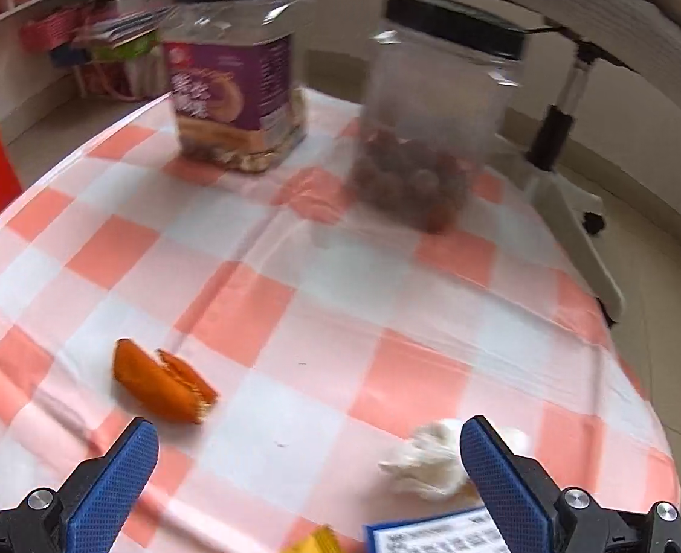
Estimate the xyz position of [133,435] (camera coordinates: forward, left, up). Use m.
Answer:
(0.085, 0.057, -0.043)

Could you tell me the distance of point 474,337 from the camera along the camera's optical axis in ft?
0.71

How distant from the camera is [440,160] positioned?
0.24m

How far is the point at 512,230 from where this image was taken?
289 mm

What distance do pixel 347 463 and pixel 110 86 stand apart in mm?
1268

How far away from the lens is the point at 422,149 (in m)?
0.24

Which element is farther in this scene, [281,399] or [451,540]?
[281,399]

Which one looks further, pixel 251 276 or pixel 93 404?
pixel 251 276

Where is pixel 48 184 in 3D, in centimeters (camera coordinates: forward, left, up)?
(27.2, 27.7, 10.0)

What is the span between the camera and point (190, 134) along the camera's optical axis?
27.9 cm

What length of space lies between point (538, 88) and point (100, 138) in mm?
1077

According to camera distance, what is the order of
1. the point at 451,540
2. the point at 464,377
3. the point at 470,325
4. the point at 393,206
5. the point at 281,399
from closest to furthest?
the point at 451,540, the point at 281,399, the point at 464,377, the point at 470,325, the point at 393,206

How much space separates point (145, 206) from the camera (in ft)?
0.85

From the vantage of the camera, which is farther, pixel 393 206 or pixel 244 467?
pixel 393 206

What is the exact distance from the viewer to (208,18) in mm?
191

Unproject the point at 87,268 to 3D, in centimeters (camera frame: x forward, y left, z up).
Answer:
(21.6, 17.4, 1.0)

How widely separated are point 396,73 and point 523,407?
21.1 centimetres

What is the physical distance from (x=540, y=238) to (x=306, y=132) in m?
0.23

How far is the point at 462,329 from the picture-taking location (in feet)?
0.72

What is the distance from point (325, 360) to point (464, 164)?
159 mm

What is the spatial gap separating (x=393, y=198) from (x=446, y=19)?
0.455ft

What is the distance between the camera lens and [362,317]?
217mm

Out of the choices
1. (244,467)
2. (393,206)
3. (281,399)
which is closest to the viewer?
(244,467)
